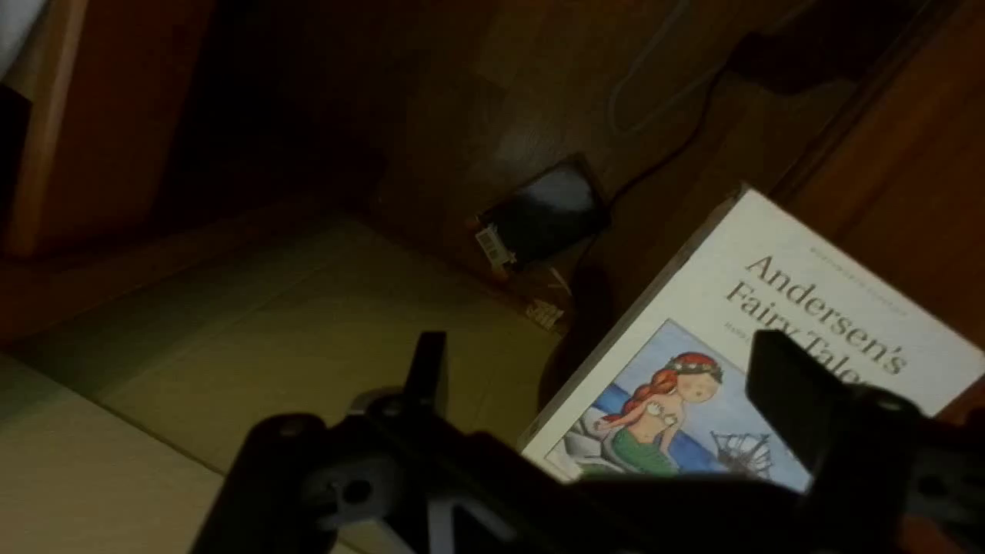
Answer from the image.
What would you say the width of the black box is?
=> 111 millimetres.
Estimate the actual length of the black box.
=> 191 millimetres.
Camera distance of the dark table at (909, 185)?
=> 263 millimetres.
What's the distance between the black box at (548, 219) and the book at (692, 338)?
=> 550 millimetres.
